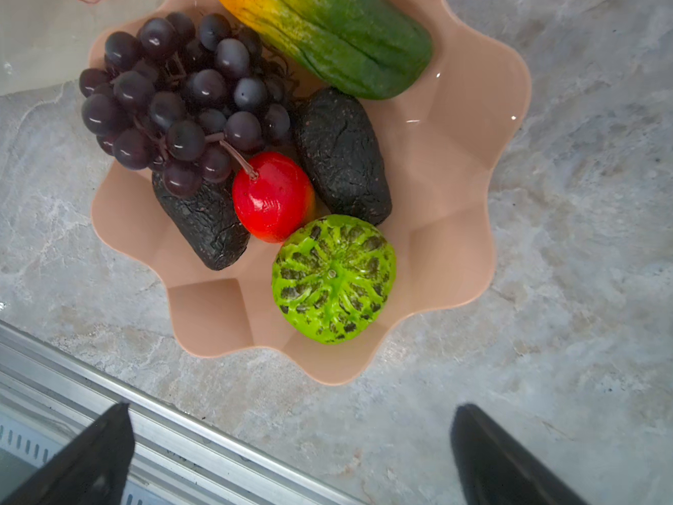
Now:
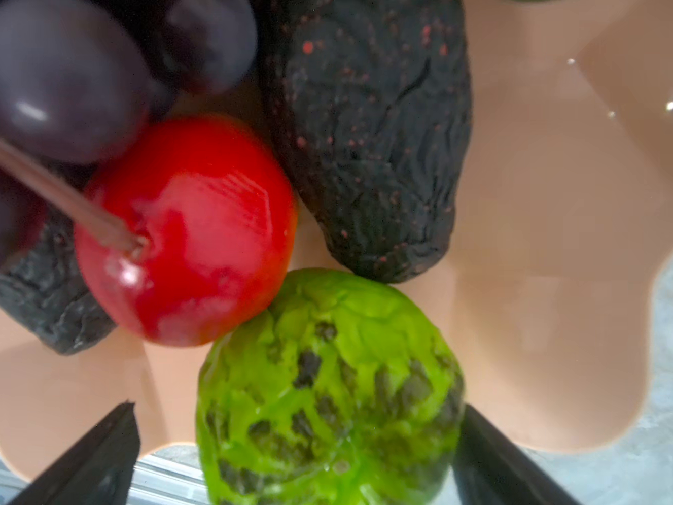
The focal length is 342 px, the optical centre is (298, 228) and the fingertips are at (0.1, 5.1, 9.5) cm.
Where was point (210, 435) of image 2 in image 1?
[277, 264]
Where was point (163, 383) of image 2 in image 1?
[250, 306]
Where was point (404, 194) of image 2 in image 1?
[351, 170]
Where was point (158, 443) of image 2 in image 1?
[246, 337]
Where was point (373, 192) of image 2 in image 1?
[337, 171]
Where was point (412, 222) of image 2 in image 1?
[359, 184]
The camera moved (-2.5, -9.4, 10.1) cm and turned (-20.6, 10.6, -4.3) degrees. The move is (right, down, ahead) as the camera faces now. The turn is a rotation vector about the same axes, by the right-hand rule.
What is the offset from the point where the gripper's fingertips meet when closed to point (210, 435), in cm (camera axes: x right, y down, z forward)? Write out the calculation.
Same point in image 1: (277, 264)
Lens distortion: small
Without the rotation = (277, 264) rotated by (20.6, -10.6, 4.3) degrees = (212, 134)
Parallax in y = 134 − 435 = -301 px
Pixels from centre = 134 − 228 = -94 px
Depth = (focal length × move down − pixels from centre × move ahead) ÷ parallax = (342 × (-9.4) − (-94) × 10.1) ÷ (-301) = (-3214.8 − (-949.4)) ÷ (-301) = -2265.4 ÷ (-301) = 7.5 cm
Right of the camera ≈ -1.9 cm
Down from the camera ≈ 4.2 cm
From the fingertips = (right, down, depth) − fingertips = (-1.9, 4.2, 7.5) − (0.1, 5.1, 9.5) = (-2.0, -0.9, -2.0) cm
Would closing now pinch that exact spot? maybe
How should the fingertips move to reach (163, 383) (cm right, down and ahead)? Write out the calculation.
Same point in image 1: (250, 306)
Lens distortion: small
Without the rotation = (250, 306) rotated by (20.6, -10.6, 4.3) degrees = (182, 175)
Parallax in y = 175 − 383 = -208 px
Pixels from centre = 175 − 228 = -53 px
Depth = (focal length × move down − pixels from centre × move ahead) ÷ parallax = (342 × (-9.4) − (-53) × 10.1) ÷ (-208) = (-3214.8 − (-535.3)) ÷ (-208) = -2679.5 ÷ (-208) = 12.9 cm
Right of the camera ≈ -5.1 cm
Down from the camera ≈ 5.5 cm
From the fingertips = (right, down, depth) − fingertips = (-5.1, 5.5, 12.9) − (0.1, 5.1, 9.5) = (-5.2, 0.4, 3.4) cm
Would closing now pinch that exact spot? no
